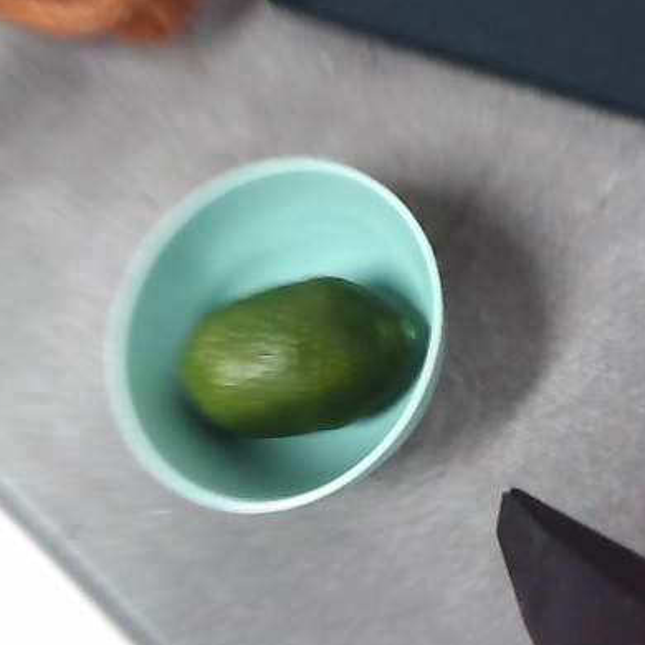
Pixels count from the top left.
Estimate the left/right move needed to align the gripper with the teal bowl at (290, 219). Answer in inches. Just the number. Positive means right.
0.9

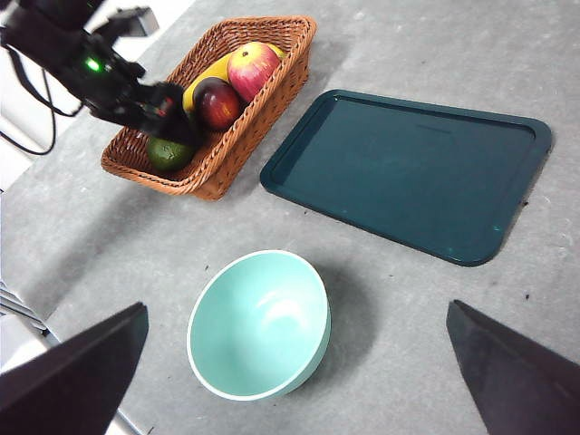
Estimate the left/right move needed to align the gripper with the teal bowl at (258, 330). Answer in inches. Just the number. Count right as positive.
-1.4

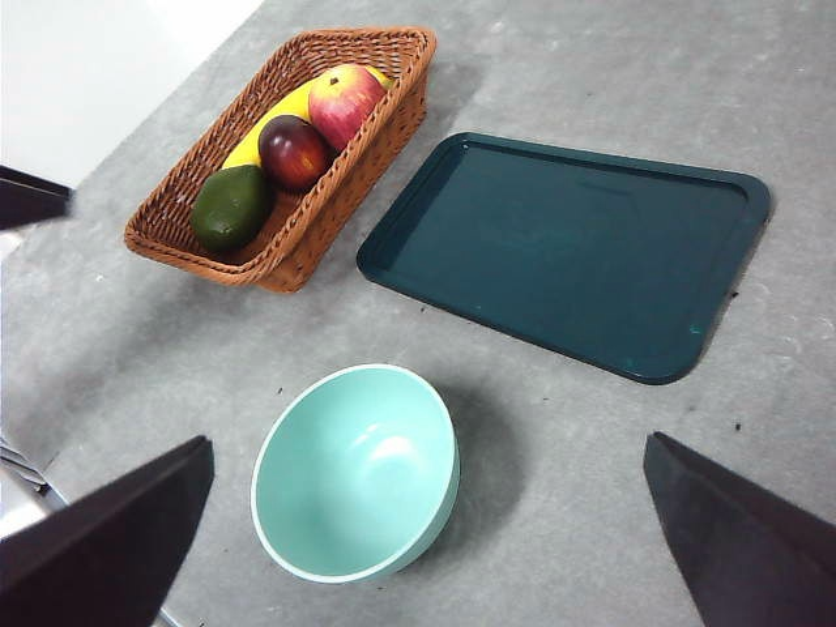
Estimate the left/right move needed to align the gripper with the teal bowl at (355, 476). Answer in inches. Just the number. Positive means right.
-1.8

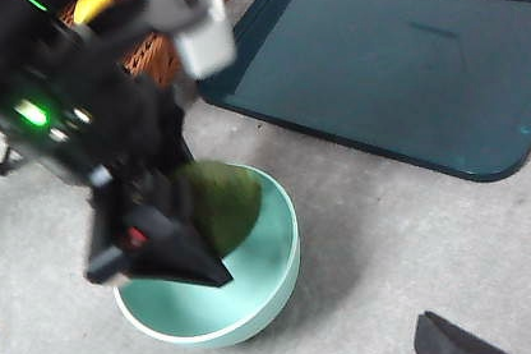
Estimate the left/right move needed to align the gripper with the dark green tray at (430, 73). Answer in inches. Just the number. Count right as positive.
6.3

